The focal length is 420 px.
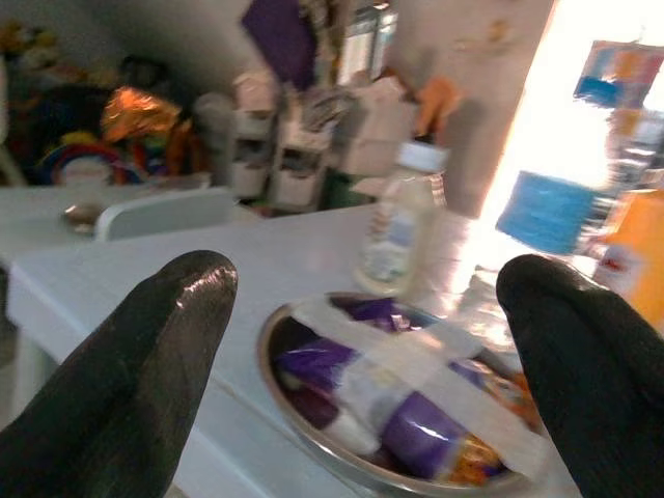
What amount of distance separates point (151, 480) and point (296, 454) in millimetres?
147

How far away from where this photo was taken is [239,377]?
0.763 feet

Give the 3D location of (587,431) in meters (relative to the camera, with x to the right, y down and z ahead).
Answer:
(0.042, 0.031, 0.068)

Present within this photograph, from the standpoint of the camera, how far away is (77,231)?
0.94m

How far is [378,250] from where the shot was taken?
359mm

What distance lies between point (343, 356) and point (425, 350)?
4.9 centimetres

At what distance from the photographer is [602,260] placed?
0.923 ft

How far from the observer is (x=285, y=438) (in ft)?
0.66

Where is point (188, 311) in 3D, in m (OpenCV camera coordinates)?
(-0.025, 0.012, 0.073)

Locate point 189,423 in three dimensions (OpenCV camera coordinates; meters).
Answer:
(-0.025, 0.032, 0.073)

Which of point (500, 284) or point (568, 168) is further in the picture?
point (568, 168)

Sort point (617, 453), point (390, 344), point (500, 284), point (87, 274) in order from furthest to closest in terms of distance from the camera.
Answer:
point (87, 274), point (390, 344), point (500, 284), point (617, 453)

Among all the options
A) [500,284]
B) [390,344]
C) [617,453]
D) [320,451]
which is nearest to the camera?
[617,453]

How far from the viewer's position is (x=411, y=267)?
352mm

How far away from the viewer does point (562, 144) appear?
0.909 ft

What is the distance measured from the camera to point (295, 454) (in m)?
0.19

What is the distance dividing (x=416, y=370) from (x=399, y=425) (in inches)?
1.27

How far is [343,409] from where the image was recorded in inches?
7.74

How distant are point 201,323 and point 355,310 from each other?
0.670ft

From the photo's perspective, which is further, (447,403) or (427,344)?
(427,344)

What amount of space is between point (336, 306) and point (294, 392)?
0.08 meters

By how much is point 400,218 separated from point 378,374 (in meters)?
0.17

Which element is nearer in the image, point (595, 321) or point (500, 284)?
point (595, 321)
